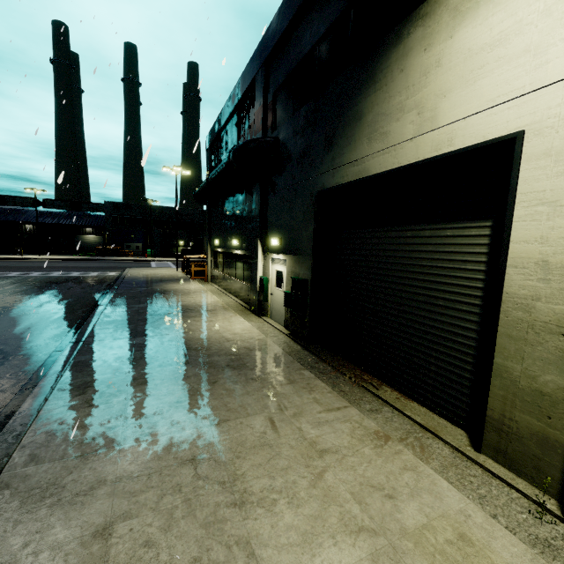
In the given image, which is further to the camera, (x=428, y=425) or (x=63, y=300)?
(x=63, y=300)

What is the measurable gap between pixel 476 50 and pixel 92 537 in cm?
767

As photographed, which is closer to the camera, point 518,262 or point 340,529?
point 340,529

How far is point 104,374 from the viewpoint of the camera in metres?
6.05

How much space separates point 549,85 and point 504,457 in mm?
4864

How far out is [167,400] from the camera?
16.8ft

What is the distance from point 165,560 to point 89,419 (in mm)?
2818

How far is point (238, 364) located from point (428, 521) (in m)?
4.64

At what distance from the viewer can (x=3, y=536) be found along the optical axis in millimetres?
2703

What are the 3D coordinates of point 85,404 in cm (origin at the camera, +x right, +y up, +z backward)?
(-344, -213, -492)

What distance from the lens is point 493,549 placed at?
9.05 ft

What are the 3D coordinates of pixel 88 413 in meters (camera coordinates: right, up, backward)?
(-3.19, -2.17, -4.65)

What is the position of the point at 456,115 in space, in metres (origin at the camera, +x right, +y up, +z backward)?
(2.75, 2.63, -4.45)

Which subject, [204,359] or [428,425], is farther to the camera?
[204,359]

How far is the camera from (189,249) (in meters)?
50.7

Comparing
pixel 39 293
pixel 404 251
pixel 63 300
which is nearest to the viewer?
pixel 404 251

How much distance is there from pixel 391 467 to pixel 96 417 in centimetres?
455

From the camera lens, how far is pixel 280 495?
3262 mm

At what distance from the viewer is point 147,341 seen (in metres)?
8.12

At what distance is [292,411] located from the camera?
194 inches

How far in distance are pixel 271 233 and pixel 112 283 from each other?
1489cm

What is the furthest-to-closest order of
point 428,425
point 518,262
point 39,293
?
point 39,293, point 428,425, point 518,262

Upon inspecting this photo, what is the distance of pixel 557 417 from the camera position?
134 inches
